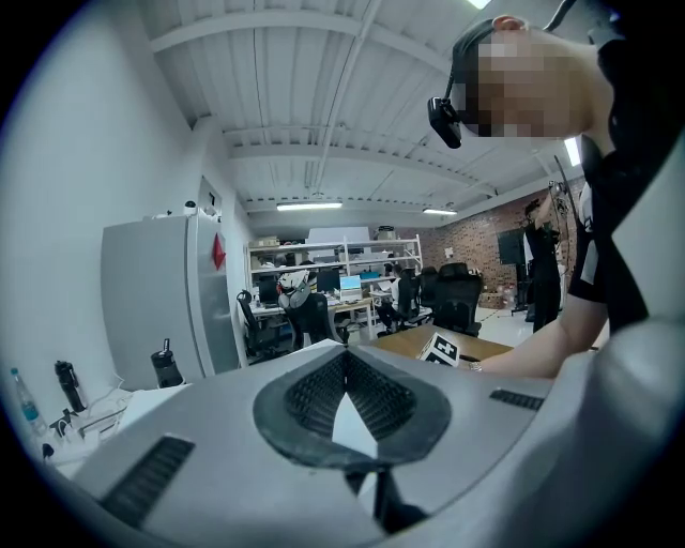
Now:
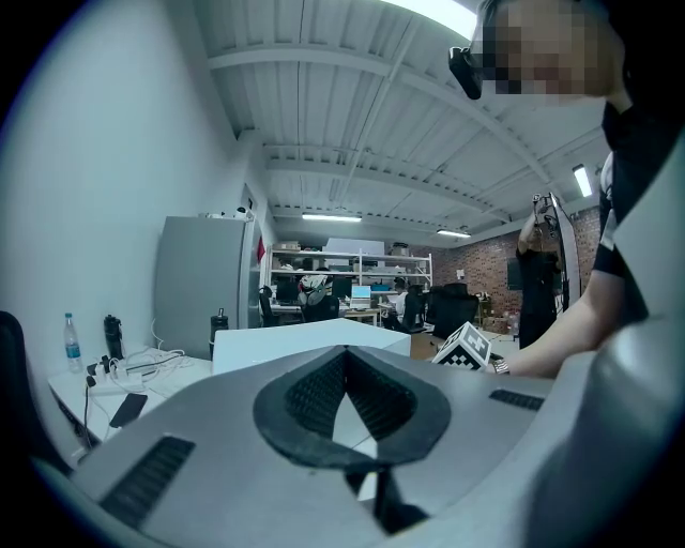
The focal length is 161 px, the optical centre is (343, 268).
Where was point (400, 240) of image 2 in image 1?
[385, 223]
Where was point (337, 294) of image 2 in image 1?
[325, 288]
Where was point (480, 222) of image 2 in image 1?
[466, 197]
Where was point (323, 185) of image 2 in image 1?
[296, 170]
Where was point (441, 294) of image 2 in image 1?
[438, 277]
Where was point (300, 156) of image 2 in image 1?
[266, 140]
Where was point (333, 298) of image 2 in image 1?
[319, 295]
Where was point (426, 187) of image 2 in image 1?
[409, 164]
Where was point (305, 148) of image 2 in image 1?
[271, 129]
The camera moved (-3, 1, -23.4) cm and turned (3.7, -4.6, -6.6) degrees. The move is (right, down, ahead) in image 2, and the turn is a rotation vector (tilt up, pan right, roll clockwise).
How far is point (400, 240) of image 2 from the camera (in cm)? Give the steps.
Same point in image 1: (385, 223)
Lens distortion: small
Corrected for the turn = (385, 223) rotated by (-3.7, 4.6, 6.6) degrees = (403, 239)
Disparity in x = 403 - 400 = 3 px, too small to triangulate
Depth: about 426.7 cm
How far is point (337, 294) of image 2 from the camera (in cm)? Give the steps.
Same point in image 1: (325, 288)
Lens distortion: small
Corrected for the turn = (325, 288) rotated by (-3.7, 4.6, 6.6) degrees = (335, 297)
Disparity in y = 297 - 294 = 3 px, too small to triangulate
Depth: about 309.9 cm
